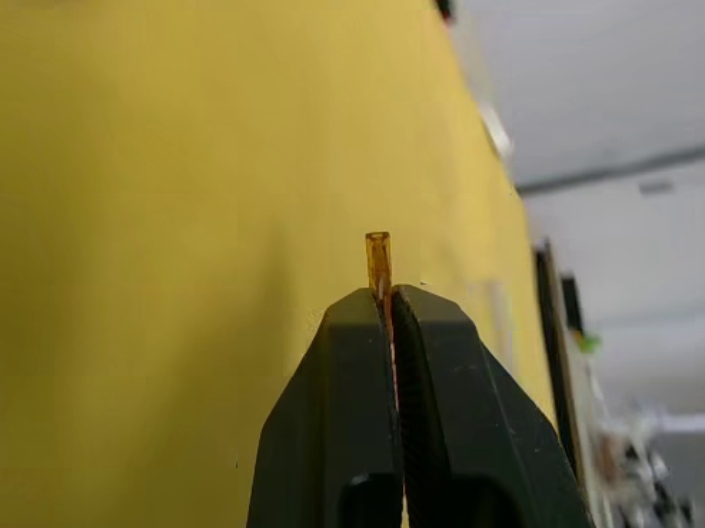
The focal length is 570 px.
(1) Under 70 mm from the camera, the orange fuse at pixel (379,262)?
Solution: nope
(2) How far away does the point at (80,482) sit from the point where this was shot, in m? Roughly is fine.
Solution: 0.08 m
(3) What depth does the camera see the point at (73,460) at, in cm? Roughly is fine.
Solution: 8 cm
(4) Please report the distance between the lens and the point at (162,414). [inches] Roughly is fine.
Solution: 4 in
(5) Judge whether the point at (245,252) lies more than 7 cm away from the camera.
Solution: yep
